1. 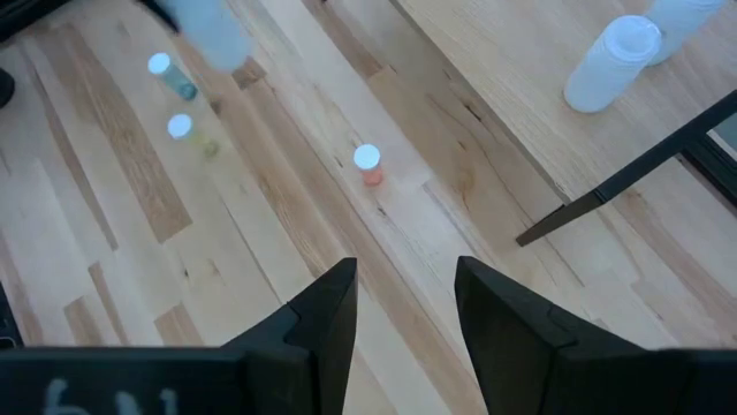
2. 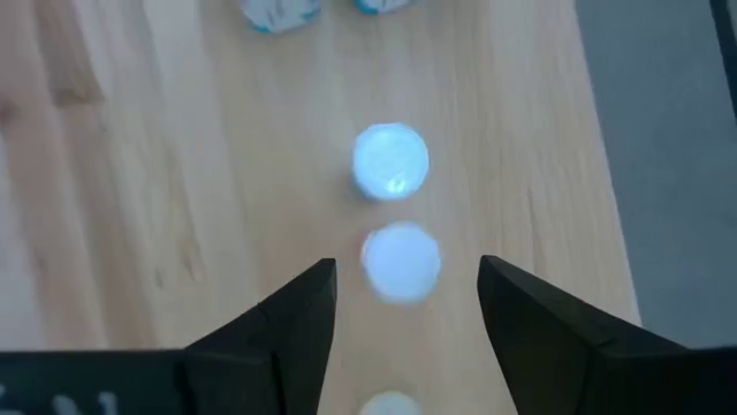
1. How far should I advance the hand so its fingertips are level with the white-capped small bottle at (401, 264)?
1.8 cm
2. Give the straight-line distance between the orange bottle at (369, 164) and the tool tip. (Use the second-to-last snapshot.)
26.7 cm
